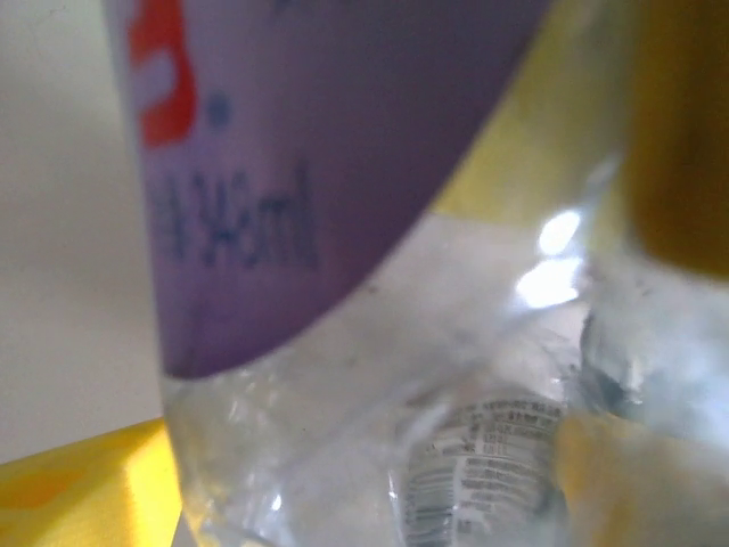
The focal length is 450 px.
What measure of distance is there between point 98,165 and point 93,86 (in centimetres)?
9.7

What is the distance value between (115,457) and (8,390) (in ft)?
0.635

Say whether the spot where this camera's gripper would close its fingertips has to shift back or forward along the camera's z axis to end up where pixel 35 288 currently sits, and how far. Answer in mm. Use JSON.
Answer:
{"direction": "forward", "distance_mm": 154}

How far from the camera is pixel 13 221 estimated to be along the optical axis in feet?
0.870

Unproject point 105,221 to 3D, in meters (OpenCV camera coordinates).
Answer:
(-0.173, -0.034, 0.296)

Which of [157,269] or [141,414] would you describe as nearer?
[141,414]

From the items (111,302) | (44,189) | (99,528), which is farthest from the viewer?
(44,189)

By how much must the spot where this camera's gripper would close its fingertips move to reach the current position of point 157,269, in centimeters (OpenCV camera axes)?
(-13.8, -3.7, 20.0)

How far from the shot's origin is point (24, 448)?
0.666 feet

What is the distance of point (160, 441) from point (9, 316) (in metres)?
0.213

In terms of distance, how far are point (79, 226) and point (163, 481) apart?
25.7 cm

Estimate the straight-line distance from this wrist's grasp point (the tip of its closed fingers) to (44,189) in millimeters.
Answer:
300

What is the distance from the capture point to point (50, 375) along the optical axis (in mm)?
226

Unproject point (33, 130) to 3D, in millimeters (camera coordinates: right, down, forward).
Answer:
(-234, -100, 313)

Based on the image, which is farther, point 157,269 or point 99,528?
point 157,269

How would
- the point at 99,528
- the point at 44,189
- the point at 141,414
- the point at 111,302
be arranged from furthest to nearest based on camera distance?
the point at 44,189 > the point at 111,302 > the point at 141,414 > the point at 99,528

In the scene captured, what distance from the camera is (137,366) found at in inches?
9.80

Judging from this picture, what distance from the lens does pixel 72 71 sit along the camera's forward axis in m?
0.367

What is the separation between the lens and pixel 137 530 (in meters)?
0.074

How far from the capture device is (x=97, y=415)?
0.738 ft

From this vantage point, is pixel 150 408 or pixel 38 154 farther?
pixel 38 154

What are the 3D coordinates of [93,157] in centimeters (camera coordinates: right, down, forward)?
(-19.8, -8.4, 32.4)

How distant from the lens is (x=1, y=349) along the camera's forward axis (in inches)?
8.76

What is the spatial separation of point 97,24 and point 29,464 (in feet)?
1.576

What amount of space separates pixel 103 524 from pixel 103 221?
27.6 cm

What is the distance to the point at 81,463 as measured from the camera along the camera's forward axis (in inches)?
2.84

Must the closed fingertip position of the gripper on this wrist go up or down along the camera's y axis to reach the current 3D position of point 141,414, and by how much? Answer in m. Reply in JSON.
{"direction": "down", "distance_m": 0.040}
